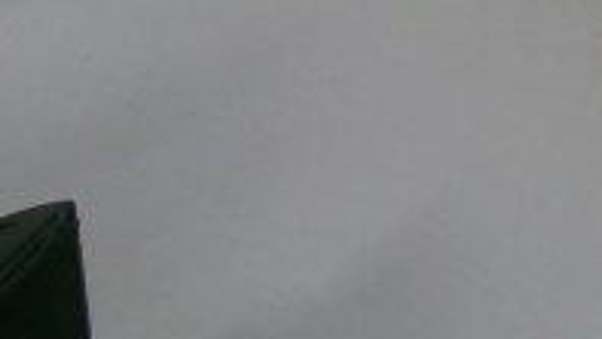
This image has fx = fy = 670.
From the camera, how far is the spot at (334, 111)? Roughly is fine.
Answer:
18 cm.
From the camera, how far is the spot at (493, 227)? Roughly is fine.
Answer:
17 cm.
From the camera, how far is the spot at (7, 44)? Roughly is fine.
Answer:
18 cm.
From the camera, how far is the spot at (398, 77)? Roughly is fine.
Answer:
20 cm.
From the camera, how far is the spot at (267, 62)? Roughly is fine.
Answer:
19 cm.
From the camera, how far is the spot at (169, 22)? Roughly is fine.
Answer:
20 cm.
